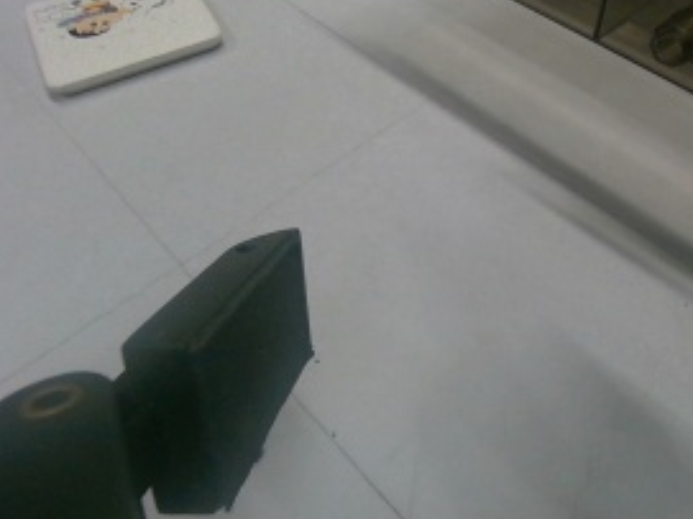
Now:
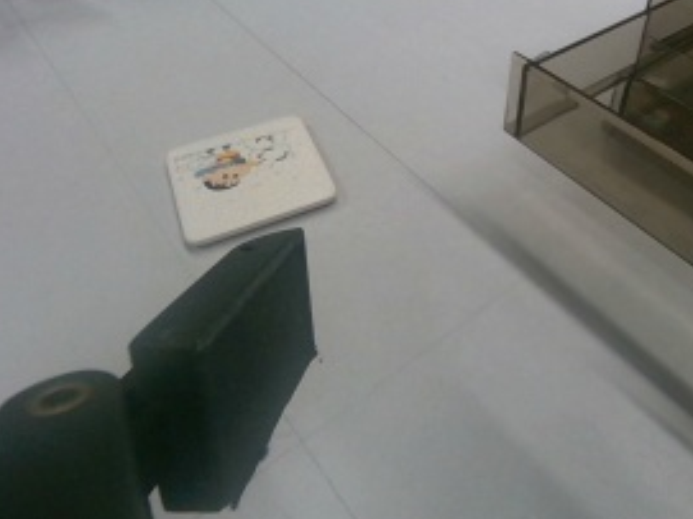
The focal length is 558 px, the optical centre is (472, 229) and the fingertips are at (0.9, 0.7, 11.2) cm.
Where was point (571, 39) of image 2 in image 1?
out of view
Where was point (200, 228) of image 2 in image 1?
[65, 75]
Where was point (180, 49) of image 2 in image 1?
out of view
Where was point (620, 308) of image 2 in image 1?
[530, 121]
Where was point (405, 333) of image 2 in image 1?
[298, 159]
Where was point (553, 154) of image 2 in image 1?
out of view
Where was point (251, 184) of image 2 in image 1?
[123, 30]
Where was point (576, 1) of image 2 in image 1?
out of view
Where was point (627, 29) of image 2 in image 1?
out of view
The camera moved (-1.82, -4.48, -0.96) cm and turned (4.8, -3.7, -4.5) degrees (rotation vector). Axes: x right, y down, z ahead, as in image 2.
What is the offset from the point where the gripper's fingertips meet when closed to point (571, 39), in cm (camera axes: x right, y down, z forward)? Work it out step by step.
Match in image 1: out of view, so can't triangulate
Estimated depth ~ 30.4 cm
Right of the camera = (x - centre x) * depth / focal length = (571 - 472) * 30.4 / 558 = 5.4 cm
Down from the camera = (y - centre y) * depth / focal length = (39 - 229) * 30.4 / 558 = -10.4 cm
Offset = (right, down, depth) - fingertips = (5.4, -10.4, 30.4) - (0.9, 0.7, 11.2) = (4.5, -11.1, 19.2) cm
Between the fingers? no
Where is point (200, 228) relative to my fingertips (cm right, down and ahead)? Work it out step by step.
Match in image 1: (65, 75)
Lens distortion: small
Corrected for the turn = (65, 75) rotated by (-4.8, 3.7, 4.5) degrees = (136, 102)
Disparity in y = 102 - 228 = -126 px
Pixels from centre = 102 - 229 = -127 px
Depth = (focal length * move down - pixels from centre * move ahead) / disparity = (558 * (-4.48) - (-127) * (-0.96)) / (-126) = (-2499.84 - 121.92) / (-126) = -2621.76 / (-126) = 20.8 cm
Right of the camera = (x - centre x) * depth / focal length = (200 - 472) * 20.8 / 558 = -10.1 cm
Down from the camera = (y - centre y) * depth / focal length = (228 - 229) * 20.8 / 558 = 0.0 cm
Offset = (right, down, depth) - fingertips = (-10.1, 0.0, 20.8) - (0.9, 0.7, 11.2) = (-11.0, -0.7, 9.6) cm
Between the fingers? no
